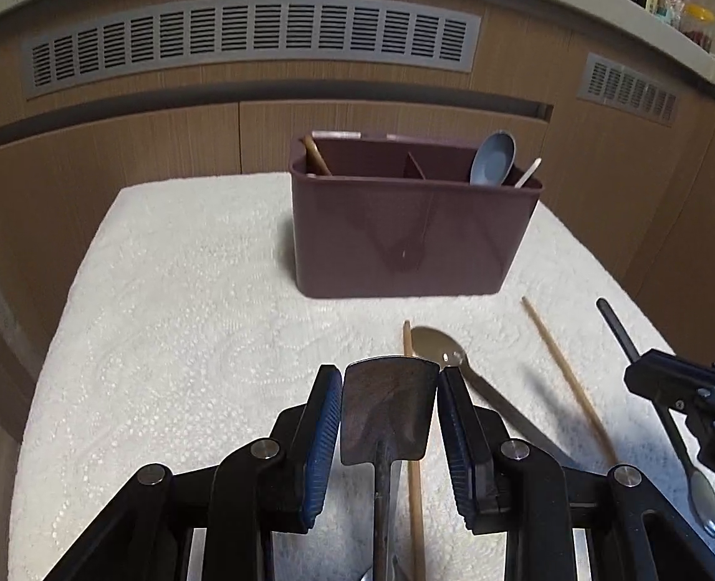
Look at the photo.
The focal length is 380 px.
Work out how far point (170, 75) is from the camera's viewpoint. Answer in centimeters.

35.6

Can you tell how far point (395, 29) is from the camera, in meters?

0.373

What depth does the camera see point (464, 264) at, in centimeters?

29.4

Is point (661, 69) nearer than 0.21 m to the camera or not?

No.

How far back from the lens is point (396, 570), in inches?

6.2

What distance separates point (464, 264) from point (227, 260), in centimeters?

20.2

